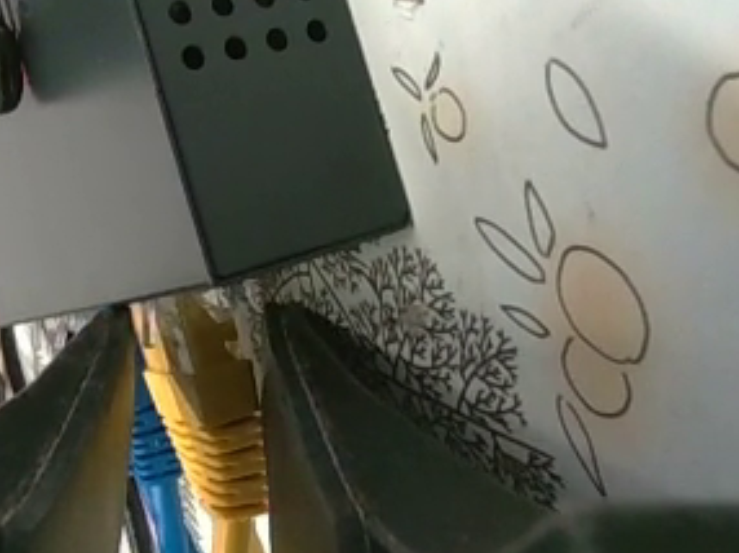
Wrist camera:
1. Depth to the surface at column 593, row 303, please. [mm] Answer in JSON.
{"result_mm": 94}
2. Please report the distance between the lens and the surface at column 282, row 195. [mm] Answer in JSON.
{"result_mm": 107}
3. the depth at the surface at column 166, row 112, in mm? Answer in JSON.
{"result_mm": 103}
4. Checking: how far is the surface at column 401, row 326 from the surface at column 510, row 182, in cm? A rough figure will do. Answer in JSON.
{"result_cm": 3}
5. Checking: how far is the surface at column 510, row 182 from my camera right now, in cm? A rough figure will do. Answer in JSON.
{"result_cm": 10}
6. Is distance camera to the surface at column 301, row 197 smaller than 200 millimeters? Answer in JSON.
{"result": true}
